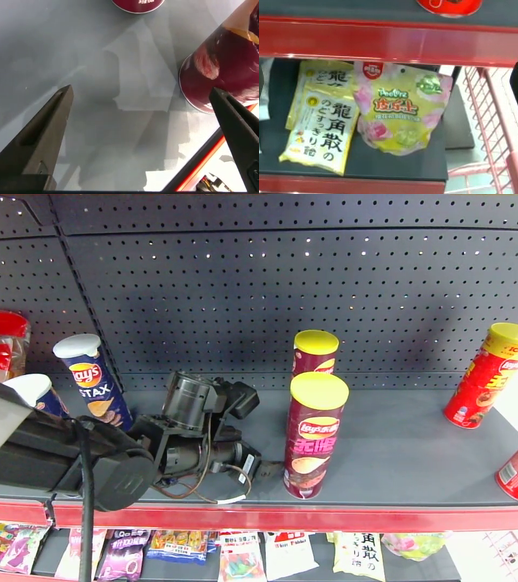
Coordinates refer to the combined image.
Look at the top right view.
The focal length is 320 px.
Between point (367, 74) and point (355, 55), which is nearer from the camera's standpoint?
point (355, 55)

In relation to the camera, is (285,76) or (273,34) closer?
(273,34)

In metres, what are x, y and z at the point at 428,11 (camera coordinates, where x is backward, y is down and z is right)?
(-0.300, -0.079, 0.036)

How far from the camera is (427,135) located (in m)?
0.641

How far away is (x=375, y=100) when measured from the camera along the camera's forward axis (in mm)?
580

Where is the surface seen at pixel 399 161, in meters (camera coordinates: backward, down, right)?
(-0.661, 0.129, 0.019)

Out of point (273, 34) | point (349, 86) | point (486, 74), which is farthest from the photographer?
point (349, 86)

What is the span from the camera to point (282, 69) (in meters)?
0.747

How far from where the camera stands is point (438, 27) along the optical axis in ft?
0.989

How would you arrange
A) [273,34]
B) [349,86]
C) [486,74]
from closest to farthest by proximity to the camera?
[273,34] < [486,74] < [349,86]

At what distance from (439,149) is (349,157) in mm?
187

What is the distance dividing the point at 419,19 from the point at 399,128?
1.119ft

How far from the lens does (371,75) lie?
564 mm

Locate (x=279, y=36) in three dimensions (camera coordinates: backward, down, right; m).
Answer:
(-0.292, -0.057, -0.103)

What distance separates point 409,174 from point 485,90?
21.8 centimetres

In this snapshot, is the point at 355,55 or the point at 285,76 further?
the point at 285,76

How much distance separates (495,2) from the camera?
31.7 cm

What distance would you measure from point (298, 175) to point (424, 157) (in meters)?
0.253

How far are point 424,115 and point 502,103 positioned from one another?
0.136 meters

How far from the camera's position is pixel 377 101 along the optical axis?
58.2 cm

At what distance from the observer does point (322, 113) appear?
2.203 feet

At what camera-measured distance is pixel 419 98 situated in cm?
56.2

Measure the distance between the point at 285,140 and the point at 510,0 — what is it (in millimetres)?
506
